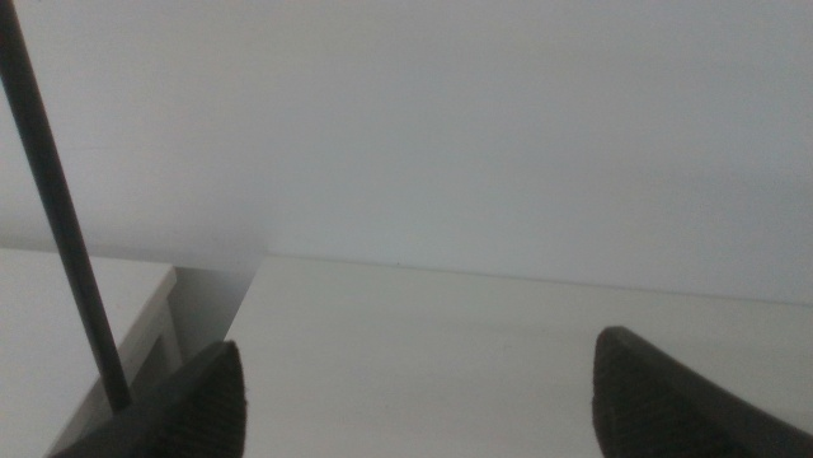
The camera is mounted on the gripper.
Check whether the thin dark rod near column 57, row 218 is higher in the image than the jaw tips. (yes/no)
Yes.
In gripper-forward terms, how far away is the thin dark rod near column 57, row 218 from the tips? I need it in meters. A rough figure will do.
The thin dark rod near column 57, row 218 is 0.27 m ahead.
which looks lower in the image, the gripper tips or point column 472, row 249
The gripper tips are lower in the image.
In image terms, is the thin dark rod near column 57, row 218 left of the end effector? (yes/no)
Yes.
